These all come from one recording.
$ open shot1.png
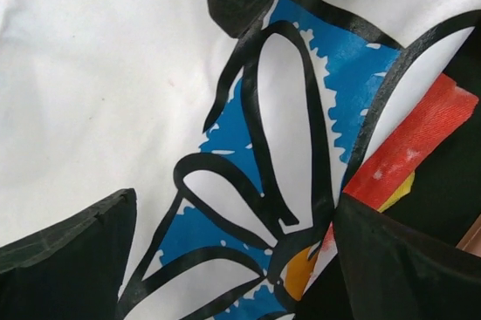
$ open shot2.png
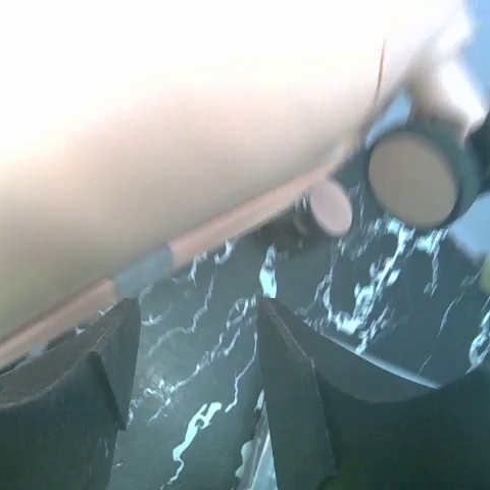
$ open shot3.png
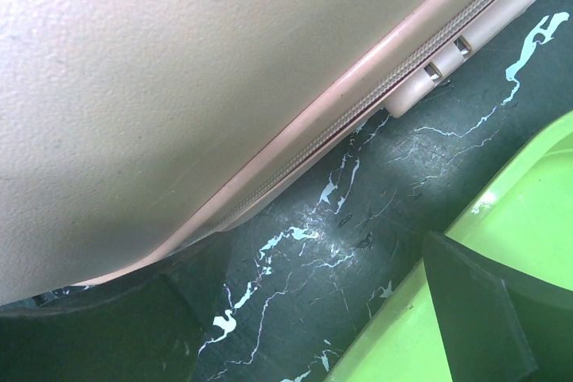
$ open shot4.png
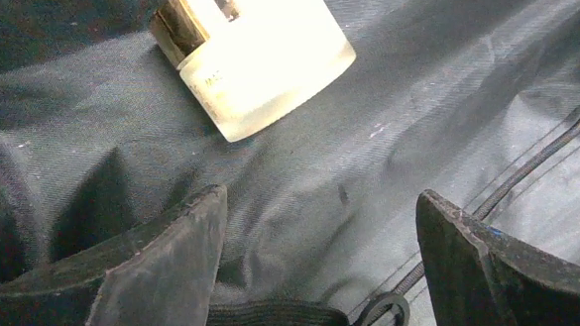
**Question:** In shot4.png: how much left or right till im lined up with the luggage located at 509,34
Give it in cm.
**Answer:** right: 8.7

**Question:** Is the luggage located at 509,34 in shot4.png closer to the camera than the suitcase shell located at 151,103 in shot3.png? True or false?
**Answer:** false

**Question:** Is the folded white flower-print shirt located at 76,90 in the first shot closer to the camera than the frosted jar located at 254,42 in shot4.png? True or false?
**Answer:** false

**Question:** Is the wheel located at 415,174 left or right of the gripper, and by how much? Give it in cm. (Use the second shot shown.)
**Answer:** right: 10.1

